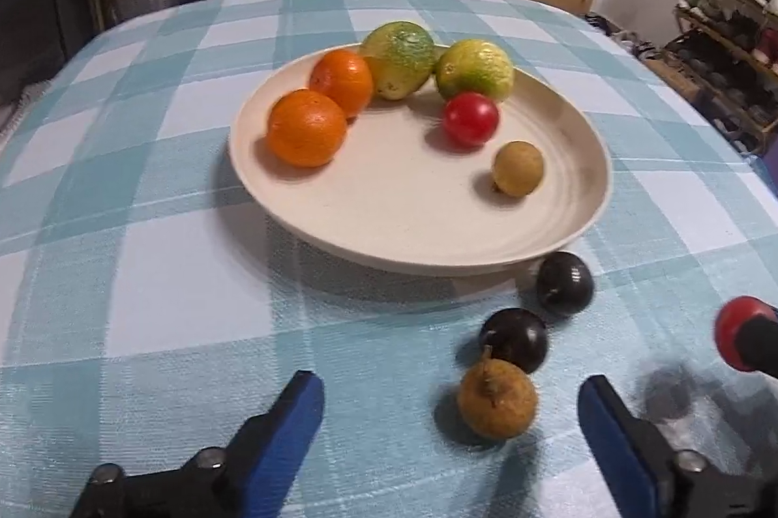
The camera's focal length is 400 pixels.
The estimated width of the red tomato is 3 cm.
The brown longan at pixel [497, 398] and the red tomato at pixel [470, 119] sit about 17 cm from each other.
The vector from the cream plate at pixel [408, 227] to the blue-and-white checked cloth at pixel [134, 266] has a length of 15 cm.
